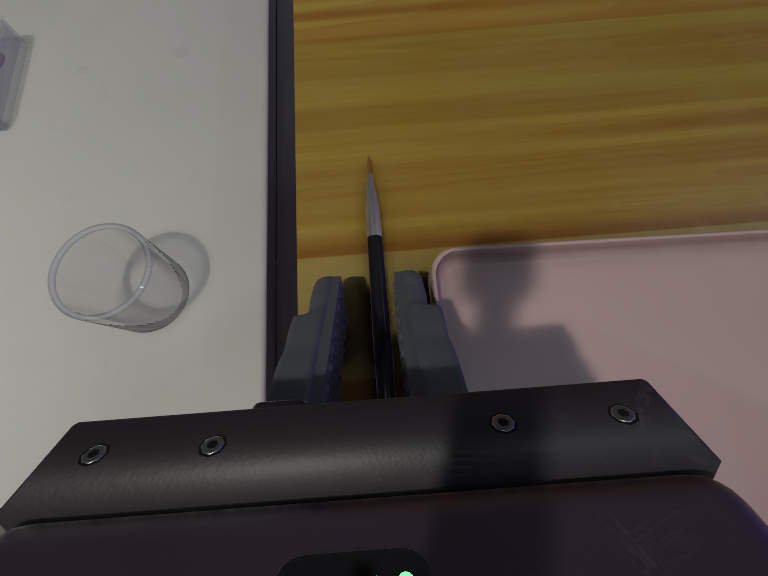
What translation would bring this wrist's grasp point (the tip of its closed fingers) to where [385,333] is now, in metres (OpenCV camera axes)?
(0.007, 0.017, 0.012)

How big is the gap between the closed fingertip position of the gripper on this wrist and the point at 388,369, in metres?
0.034

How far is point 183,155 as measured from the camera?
0.273 m

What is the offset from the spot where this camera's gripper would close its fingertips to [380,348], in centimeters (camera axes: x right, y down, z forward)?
(0.4, 2.4, 1.0)

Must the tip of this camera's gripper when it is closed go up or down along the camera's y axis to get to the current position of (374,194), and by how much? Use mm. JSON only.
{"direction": "up", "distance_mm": 49}

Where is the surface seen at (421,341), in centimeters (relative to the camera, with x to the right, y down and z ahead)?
(1.1, 1.5, 11.3)

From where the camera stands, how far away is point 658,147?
0.683 ft

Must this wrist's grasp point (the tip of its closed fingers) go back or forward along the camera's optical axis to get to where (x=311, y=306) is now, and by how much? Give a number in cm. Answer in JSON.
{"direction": "back", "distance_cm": 2.5}

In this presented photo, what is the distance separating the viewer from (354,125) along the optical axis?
0.217m

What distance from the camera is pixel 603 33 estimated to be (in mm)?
231

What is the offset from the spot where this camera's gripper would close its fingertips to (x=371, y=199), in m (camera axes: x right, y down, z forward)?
(0.000, -0.046, 0.032)

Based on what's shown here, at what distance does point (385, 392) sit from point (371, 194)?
95mm

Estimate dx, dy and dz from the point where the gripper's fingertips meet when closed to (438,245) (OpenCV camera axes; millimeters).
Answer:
(33, -24, 32)

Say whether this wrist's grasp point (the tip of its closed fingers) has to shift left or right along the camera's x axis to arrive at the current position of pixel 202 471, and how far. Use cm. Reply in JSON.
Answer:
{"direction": "left", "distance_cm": 2.3}

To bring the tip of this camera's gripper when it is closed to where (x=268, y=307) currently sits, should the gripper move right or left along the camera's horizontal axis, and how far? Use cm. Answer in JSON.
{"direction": "left", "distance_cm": 6.5}

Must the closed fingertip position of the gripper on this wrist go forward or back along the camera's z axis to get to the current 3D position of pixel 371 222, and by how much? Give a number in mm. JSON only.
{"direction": "forward", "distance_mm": 28}

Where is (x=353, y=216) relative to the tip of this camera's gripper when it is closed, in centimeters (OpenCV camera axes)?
(-0.9, -3.9, 3.7)

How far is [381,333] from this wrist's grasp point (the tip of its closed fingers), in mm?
21
